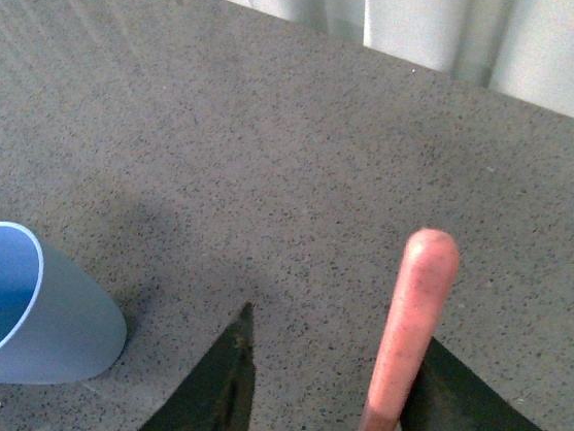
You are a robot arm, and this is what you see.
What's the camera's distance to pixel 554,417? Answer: 22.2 centimetres.
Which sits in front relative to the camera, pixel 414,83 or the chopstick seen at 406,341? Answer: The chopstick seen at 406,341.
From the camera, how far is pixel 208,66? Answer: 42.1 centimetres.
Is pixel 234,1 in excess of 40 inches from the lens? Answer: No.
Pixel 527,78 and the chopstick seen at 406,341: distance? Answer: 32.5 centimetres.
